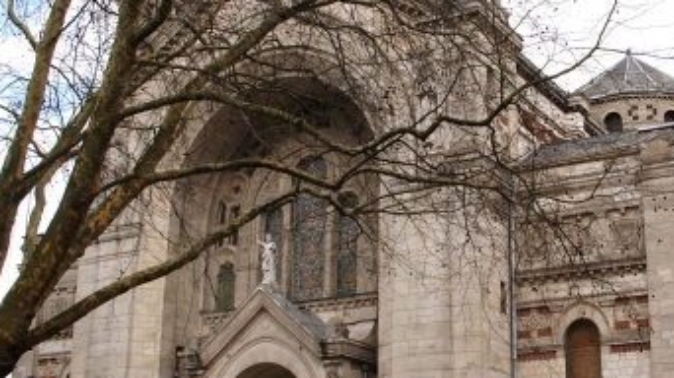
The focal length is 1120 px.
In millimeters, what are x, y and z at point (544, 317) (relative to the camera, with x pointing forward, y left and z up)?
(26039, -4882, -3046)

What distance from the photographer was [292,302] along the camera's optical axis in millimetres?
29742

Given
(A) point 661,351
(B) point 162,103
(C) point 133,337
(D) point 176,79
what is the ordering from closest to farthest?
1. (B) point 162,103
2. (D) point 176,79
3. (A) point 661,351
4. (C) point 133,337

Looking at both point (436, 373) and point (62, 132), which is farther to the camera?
point (436, 373)

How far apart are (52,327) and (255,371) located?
18.4m

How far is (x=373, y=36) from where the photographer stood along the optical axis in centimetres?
1110

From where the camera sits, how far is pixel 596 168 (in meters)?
26.0

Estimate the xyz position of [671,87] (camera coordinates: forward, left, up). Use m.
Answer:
(45.36, -13.87, 4.24)

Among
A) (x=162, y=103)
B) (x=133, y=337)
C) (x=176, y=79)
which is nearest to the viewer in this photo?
(x=162, y=103)

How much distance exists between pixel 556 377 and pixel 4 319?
17911 millimetres

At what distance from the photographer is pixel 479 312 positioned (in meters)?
24.8

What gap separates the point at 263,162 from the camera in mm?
10751

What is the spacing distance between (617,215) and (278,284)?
9.68 metres

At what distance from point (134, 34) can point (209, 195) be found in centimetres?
2259

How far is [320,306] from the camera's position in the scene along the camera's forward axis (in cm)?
2941

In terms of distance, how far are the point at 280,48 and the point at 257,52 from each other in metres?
1.16

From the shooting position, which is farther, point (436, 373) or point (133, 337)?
point (133, 337)

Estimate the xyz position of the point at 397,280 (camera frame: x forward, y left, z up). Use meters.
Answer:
(25.85, -1.39, -2.11)

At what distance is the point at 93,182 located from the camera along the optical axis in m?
10.2

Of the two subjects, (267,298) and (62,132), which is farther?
(267,298)

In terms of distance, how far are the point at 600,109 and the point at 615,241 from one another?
2064 centimetres

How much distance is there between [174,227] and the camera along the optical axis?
3227 centimetres

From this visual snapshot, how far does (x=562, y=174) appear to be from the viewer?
26.5m
